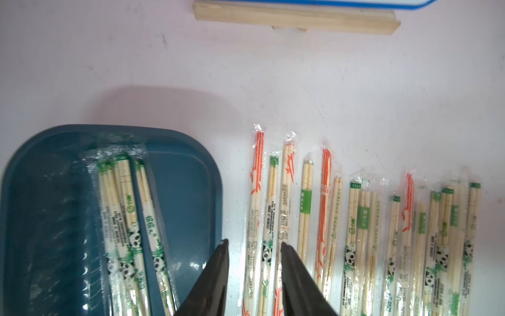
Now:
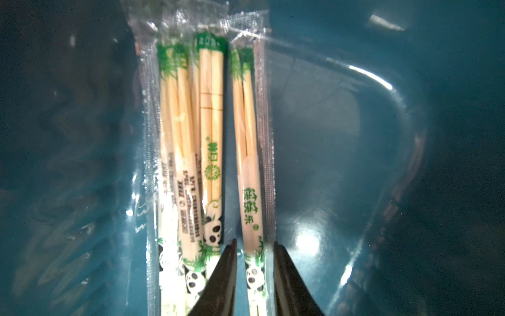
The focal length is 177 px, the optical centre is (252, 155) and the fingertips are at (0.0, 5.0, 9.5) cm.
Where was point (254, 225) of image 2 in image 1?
[153, 233]
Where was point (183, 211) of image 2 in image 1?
[116, 231]
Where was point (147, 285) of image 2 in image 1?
[101, 286]
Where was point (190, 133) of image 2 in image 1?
[116, 194]
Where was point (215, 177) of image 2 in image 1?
[132, 211]
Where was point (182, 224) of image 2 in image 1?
[117, 238]
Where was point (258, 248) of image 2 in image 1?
[157, 246]
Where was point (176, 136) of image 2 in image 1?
[109, 197]
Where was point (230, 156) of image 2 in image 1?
[136, 200]
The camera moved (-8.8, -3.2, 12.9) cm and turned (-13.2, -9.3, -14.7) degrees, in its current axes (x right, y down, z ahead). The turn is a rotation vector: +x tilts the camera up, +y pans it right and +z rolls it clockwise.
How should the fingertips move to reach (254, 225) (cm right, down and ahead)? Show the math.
In image 1: (153, 233)
Lens distortion: small
Without the rotation = (153, 233) rotated by (13.2, 9.3, 14.7) degrees = (182, 164)
Disparity in x = 182 - 254 = -72 px
Pixels from centre = 182 - 252 = -70 px
Depth = (focal length * move right - pixels from centre * move ahead) / disparity = (177 * (-8.8) - (-70) * 12.9) / (-72) = (-1557.6 - (-903)) / (-72) = -654.6 / (-72) = 9.1 cm
Right of the camera: about 0.1 cm
Down from the camera: about 3.4 cm
From the fingertips = (right, down, depth) - fingertips = (0.1, 3.4, 9.1) - (0.0, 5.0, 9.5) = (0.1, -1.6, -0.4) cm
Would the fingertips close on that exact spot? maybe
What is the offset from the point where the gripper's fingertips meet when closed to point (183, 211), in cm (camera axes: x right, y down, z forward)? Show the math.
In image 1: (116, 231)
Lens distortion: small, but non-square pixels can throw off triangulation
Depth by eye: about 8.8 cm
Right of the camera: about -3.5 cm
Down from the camera: about 2.6 cm
From the fingertips = (right, down, depth) - fingertips = (-3.5, 2.6, 8.8) - (0.0, 5.0, 9.5) = (-3.5, -2.4, -0.7) cm
Would the fingertips close on that exact spot? no
